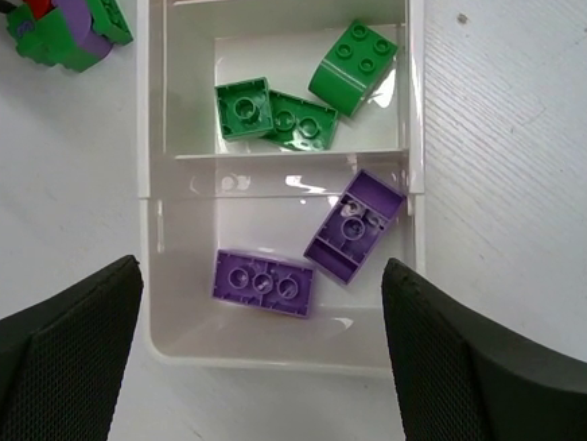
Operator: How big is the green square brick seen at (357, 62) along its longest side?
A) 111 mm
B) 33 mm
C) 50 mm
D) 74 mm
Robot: C
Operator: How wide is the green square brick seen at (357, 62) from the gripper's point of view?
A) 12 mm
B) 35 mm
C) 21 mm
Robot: B
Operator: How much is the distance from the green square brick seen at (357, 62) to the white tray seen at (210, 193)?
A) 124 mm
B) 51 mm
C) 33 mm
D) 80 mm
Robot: A
